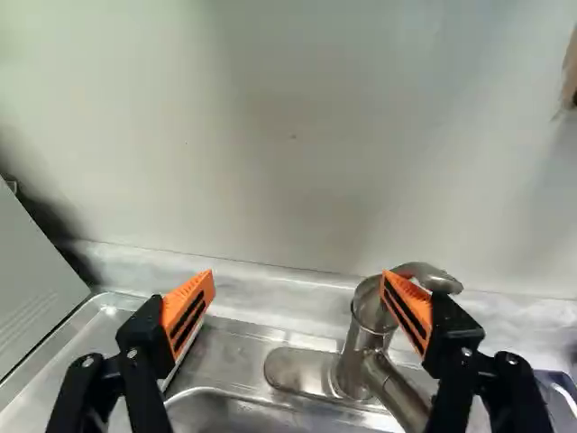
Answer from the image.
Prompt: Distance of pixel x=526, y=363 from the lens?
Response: about 3.7in

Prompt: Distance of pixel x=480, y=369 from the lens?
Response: about 3.8in

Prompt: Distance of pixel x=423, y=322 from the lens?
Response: about 4.7in

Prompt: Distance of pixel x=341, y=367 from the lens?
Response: about 10.5in

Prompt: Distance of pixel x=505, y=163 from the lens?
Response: about 7.9in

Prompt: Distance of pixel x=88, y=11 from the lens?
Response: about 7.4in

